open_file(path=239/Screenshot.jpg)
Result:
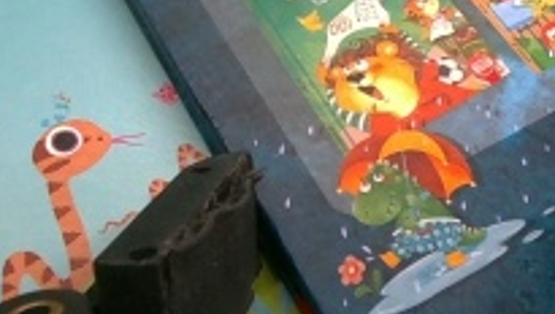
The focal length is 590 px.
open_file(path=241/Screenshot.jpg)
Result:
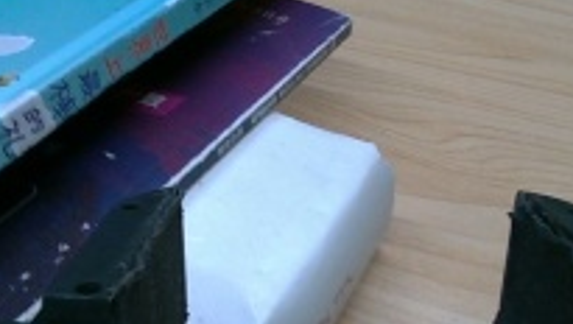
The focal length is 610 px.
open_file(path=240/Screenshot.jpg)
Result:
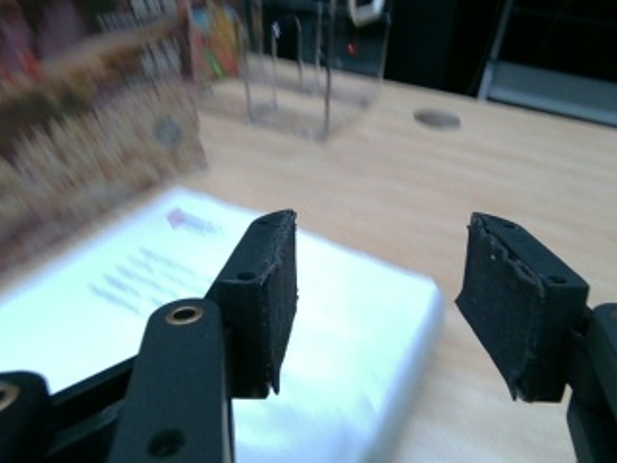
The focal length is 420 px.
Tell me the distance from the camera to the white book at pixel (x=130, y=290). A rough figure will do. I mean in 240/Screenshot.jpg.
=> 17 centimetres
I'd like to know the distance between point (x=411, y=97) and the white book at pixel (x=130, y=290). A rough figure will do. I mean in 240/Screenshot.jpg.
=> 40 centimetres
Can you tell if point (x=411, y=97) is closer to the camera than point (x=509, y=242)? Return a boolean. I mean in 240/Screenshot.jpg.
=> false
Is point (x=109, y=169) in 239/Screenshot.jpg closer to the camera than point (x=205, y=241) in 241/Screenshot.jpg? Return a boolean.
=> true
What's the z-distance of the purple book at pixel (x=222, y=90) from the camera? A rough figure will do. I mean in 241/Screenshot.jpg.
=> 18 centimetres
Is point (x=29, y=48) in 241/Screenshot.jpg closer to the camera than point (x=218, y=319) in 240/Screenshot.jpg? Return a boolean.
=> false
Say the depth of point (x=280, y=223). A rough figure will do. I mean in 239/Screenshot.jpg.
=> 9 centimetres
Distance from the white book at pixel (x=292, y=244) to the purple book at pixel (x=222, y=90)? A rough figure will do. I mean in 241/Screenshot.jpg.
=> 6 centimetres
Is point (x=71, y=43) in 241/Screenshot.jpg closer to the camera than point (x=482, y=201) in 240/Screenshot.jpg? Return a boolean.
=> true
